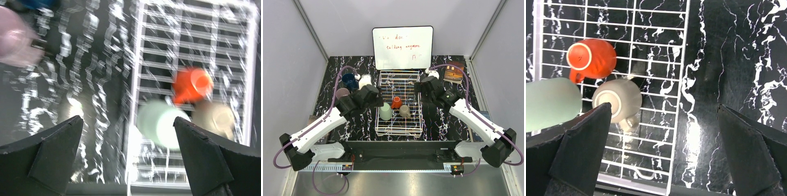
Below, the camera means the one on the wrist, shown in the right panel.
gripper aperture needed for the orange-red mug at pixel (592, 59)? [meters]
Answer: 0.071 metres.
